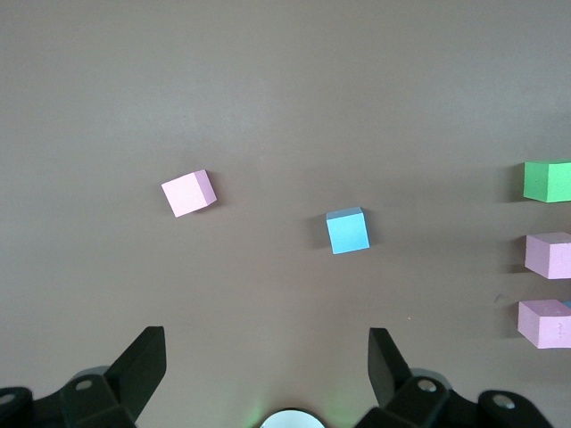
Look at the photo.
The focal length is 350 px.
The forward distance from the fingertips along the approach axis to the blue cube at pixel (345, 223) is 40.2 centimeters.
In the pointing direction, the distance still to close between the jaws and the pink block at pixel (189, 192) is 41.4 centimeters.
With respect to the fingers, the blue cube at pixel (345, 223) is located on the right.
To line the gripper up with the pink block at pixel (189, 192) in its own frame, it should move 15.4 centimeters to the left and 6.9 centimeters up.
